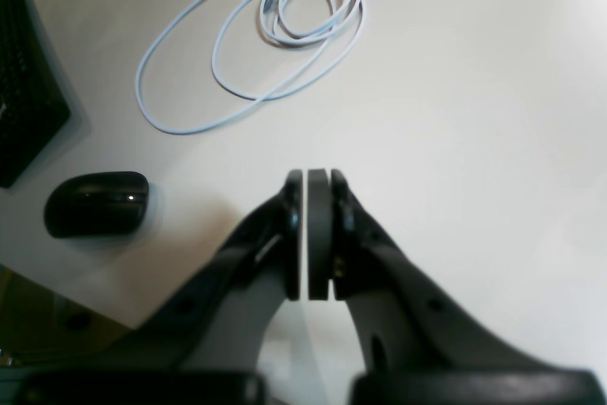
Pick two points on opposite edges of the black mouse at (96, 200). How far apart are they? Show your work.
Physical size ≈ 5.7 cm
Edges: (95, 173), (98, 236)
Size in pixels = √((98 - 95)² + (236 - 173)²) = 63 px
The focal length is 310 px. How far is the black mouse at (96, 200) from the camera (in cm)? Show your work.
Distance from the camera = focal length × physical size / size in pixels = 310 × 5.7 / 63 = 28.0 cm
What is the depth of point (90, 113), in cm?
36.2
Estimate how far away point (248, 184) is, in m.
0.255
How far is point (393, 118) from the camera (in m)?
0.233
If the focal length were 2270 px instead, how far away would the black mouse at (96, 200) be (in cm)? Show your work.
Distance from the camera = focal length × physical size / size in pixels = 2270 × 5.7 / 63 = 205.4 cm
